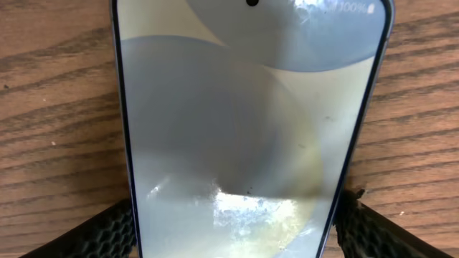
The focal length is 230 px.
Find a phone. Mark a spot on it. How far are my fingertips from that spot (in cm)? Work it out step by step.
Where the fingertips would meet: pixel (227, 211), depth ≈ 9.5 cm
Phone: pixel (247, 72), depth ≈ 6.9 cm
Ahead = object depth − fingertip depth = 6.9 − 9.5 = -2.6 cm
Right of the fingertips ≈ 0.6 cm
Down from the fingertips ≈ -5.0 cm
Total distance = √(ahead² + right² + down²) = √((-2.6)² + 0.6² + (-5.0)²) = 5.7 cm
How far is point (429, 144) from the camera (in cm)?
8.5
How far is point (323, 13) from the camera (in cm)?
6.3
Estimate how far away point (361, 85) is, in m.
0.071
